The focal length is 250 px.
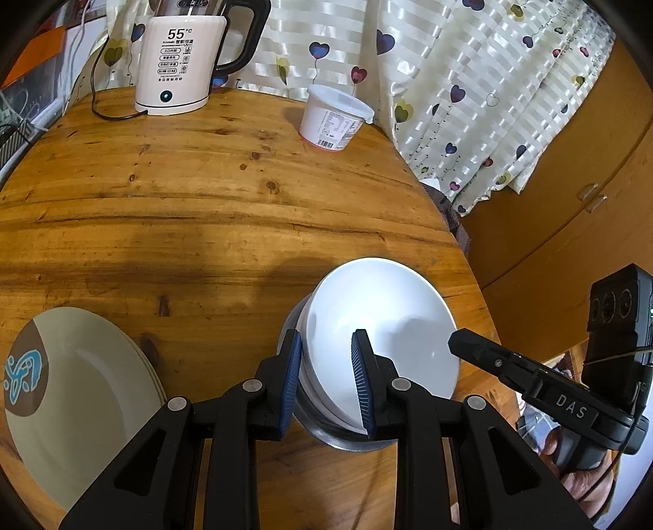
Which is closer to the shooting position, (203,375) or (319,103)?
(203,375)

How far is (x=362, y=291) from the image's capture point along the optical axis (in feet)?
0.54

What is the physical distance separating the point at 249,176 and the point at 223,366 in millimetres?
220

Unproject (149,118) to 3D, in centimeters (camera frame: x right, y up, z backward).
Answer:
(-28.3, 25.2, -27.3)

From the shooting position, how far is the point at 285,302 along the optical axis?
0.22m

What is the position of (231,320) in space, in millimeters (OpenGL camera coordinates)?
(-74, -38, -188)

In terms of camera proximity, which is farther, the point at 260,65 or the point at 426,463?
the point at 260,65

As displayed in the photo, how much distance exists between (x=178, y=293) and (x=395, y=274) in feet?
0.55

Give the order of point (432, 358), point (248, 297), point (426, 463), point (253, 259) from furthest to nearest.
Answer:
point (253, 259) → point (248, 297) → point (432, 358) → point (426, 463)

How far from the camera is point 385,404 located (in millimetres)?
71

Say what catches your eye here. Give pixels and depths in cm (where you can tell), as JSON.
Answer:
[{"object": "round wooden table", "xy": [204, 204], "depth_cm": 23.4}, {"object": "metal bowl", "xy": [346, 440], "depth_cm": 12.8}, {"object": "lidded plastic tub", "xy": [332, 118], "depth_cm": 33.2}, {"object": "white electric kettle", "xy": [182, 60]}]

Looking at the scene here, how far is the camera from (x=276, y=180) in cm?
29.6

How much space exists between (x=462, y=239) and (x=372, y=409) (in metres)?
0.82

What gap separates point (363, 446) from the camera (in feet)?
0.42

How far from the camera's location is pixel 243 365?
6.84 inches

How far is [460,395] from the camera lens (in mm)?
237

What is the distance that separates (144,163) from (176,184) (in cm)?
6.6

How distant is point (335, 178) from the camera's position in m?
0.35
